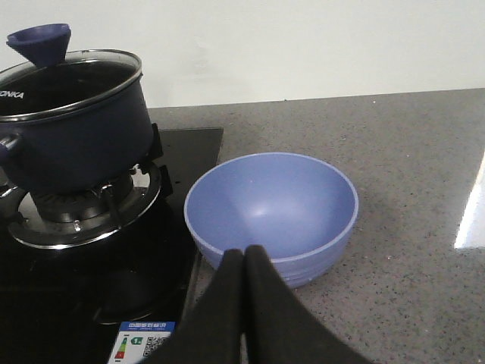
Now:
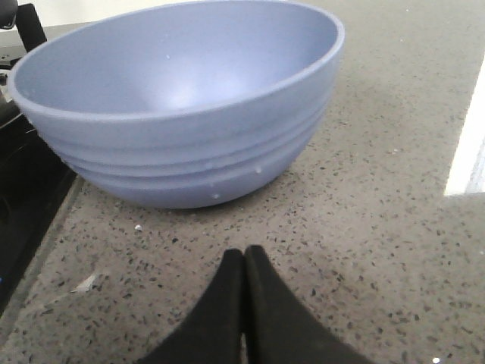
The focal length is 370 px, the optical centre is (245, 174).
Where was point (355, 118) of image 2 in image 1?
[367, 227]
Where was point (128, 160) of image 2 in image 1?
hidden
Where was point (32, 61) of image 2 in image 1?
[189, 202]
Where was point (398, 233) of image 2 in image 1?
[384, 314]
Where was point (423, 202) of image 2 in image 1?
[401, 295]
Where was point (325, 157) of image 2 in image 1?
[346, 256]
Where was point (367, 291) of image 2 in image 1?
[363, 346]
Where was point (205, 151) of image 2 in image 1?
[287, 273]
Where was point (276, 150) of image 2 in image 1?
[320, 270]
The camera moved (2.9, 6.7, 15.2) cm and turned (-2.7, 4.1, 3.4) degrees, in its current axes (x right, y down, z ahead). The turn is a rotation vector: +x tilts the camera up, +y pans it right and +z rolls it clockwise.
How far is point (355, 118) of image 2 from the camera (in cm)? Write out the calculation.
Match in image 1: (367, 227)
Lens distortion: small
Without the rotation = (367, 227) rotated by (2.7, -4.1, -3.4) degrees = (340, 202)
Parallax in y = 202 - 118 = 84 px
Pixels from centre = 202 - 174 = 28 px
Depth = (focal length × move down - pixels from centre × move ahead) / parallax = (370 × 6.7 - 28 × 15.2) / 84 = (2479 - 425.6) / 84 = 2053.4 / 84 = 24.4 cm
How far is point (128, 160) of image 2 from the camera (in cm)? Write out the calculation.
Match in image 1: hidden, so can't triangulate
Estimated depth ≈ 13.2 cm
